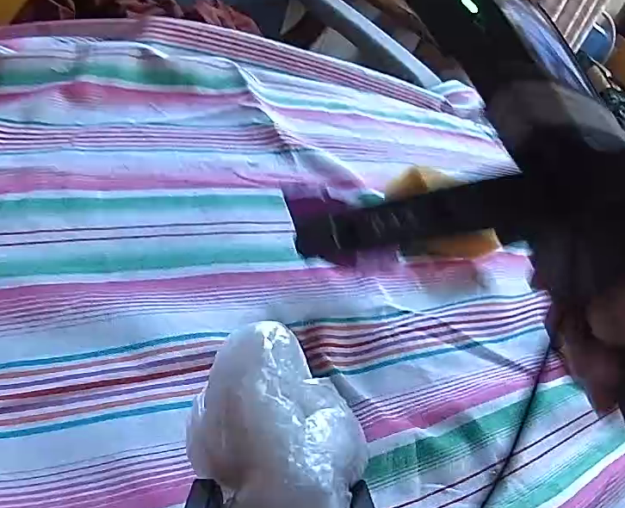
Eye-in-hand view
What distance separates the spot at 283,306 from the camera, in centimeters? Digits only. 26.3
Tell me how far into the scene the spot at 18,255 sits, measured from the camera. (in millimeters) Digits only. 219
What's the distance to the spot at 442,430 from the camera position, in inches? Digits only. 9.5
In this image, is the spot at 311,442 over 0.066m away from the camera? yes
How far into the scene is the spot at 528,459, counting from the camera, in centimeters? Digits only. 25.1
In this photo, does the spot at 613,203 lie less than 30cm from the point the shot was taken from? yes
